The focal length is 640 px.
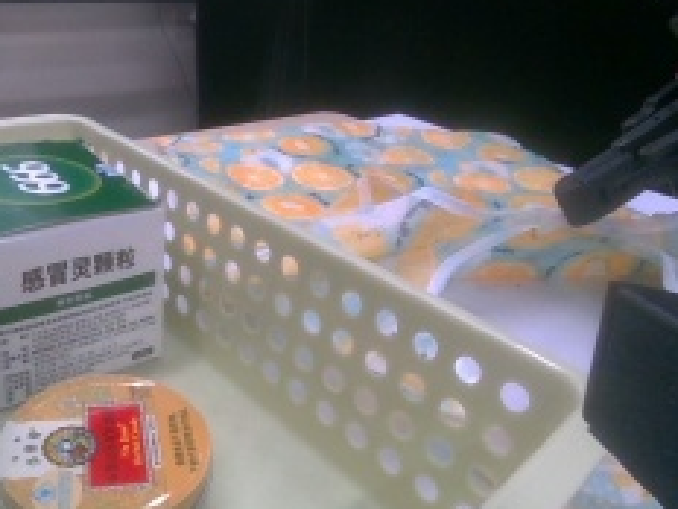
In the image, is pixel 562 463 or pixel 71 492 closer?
pixel 562 463

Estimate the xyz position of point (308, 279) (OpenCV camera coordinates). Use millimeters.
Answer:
(-12, 9, 230)

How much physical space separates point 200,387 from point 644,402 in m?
0.209

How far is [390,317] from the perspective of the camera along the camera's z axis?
0.210 m

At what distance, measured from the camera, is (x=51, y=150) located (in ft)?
0.900

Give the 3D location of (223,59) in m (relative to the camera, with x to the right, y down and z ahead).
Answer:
(-0.281, -0.469, 1.513)

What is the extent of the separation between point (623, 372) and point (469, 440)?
0.119m

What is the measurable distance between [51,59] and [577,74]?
1213 millimetres

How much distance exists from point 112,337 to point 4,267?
0.194 feet

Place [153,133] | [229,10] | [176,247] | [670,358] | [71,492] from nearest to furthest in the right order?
[670,358], [71,492], [176,247], [229,10], [153,133]

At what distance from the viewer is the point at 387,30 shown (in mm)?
1288

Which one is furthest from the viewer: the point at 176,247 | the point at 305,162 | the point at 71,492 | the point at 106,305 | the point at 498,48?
the point at 498,48

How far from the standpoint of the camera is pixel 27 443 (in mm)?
192

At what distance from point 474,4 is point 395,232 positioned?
84.2cm

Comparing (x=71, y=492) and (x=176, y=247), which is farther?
(x=176, y=247)

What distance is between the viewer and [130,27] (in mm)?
1671

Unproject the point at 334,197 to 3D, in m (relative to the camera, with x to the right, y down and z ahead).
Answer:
(-0.005, -0.043, 0.492)

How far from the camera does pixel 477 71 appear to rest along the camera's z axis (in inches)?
45.50

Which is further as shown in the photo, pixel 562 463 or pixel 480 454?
pixel 480 454

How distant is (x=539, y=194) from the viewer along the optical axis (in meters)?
0.548

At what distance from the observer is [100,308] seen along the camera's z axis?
242 millimetres

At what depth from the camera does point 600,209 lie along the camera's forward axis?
349mm

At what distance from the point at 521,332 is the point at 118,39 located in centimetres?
160.1
